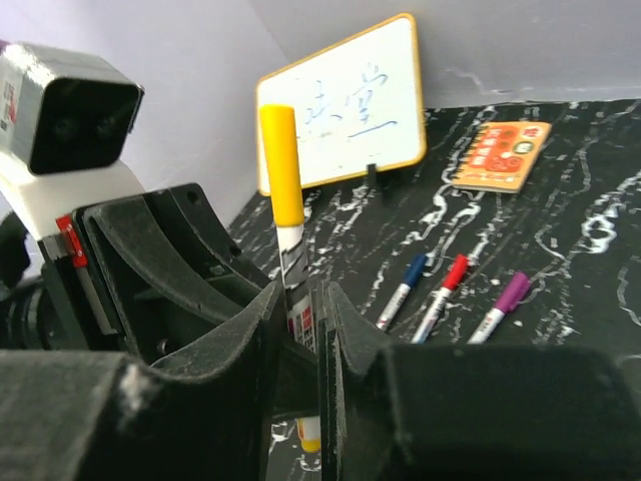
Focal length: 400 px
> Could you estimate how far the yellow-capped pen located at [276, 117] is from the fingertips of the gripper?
roughly 62 mm
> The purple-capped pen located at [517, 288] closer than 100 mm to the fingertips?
Nope
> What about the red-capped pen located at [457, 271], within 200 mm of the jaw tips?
Nope
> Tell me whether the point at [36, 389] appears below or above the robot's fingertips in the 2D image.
In the 2D image, the point at [36, 389] is below the robot's fingertips.
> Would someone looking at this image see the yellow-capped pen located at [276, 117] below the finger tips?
Nope.
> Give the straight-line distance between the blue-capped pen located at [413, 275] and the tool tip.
294 mm away.
